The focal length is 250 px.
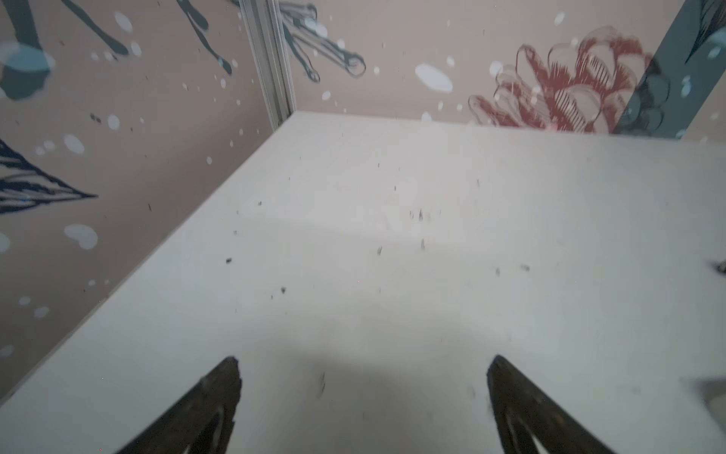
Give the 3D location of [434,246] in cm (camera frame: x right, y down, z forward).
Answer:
(6.6, 2.1, 23.1)

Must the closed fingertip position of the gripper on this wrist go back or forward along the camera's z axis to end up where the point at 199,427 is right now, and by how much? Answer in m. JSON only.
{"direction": "back", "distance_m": 0.022}

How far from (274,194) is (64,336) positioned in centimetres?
21.8

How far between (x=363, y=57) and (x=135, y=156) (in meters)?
0.339

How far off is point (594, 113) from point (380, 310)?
1.475ft

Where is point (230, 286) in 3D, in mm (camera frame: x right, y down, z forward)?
(-107, 49, 208)

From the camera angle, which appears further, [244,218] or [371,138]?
[371,138]

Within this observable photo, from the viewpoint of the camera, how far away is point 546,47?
35.8cm

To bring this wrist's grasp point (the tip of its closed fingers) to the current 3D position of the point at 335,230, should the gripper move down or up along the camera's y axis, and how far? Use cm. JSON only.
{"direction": "up", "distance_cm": 4.2}

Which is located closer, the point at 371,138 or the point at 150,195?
the point at 150,195

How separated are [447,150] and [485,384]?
0.267m

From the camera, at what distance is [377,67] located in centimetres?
42.2

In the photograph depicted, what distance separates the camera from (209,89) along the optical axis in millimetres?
345

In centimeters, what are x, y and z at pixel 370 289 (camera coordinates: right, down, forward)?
(0.7, 5.0, 20.2)

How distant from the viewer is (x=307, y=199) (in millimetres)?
282

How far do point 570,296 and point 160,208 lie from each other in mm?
416

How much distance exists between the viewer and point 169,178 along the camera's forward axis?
307 mm

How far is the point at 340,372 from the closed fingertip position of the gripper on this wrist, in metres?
0.079

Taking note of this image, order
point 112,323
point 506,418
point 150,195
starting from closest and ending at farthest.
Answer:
point 506,418
point 112,323
point 150,195

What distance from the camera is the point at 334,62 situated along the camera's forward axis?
43.2 cm

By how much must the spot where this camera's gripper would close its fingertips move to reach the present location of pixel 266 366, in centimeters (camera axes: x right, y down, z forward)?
(-6.1, 3.7, 7.1)

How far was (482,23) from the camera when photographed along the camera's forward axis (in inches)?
14.11

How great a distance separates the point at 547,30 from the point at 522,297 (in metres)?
0.360

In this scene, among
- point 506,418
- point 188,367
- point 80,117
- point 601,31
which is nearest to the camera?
point 506,418

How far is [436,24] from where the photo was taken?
14.61 inches

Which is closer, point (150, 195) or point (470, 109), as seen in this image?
point (150, 195)

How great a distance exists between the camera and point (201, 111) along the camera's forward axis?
338mm
